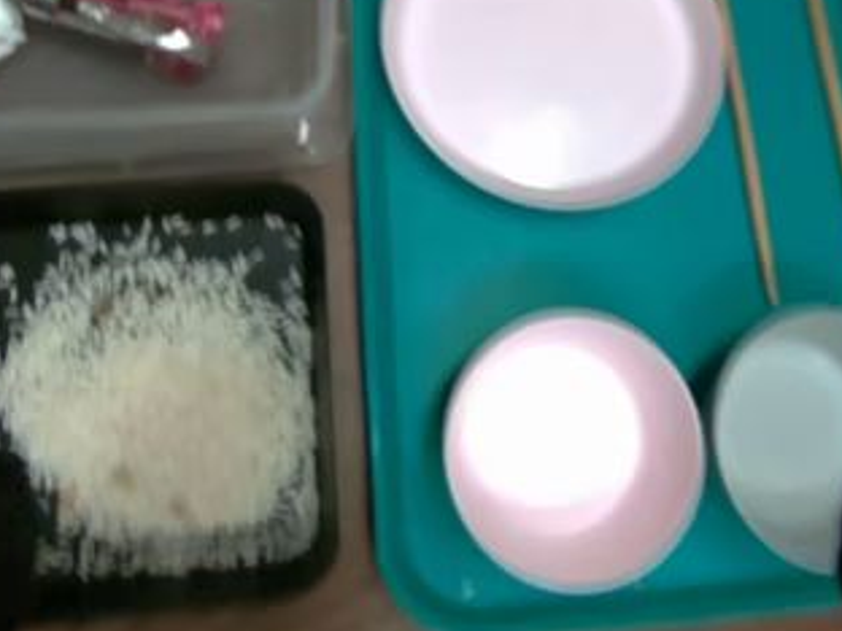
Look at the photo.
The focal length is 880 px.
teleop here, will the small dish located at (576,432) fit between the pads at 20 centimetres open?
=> Yes
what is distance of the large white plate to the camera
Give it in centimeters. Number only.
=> 48.3
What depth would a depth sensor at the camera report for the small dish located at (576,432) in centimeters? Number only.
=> 43.1
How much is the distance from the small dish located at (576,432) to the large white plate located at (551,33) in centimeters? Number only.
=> 21.2
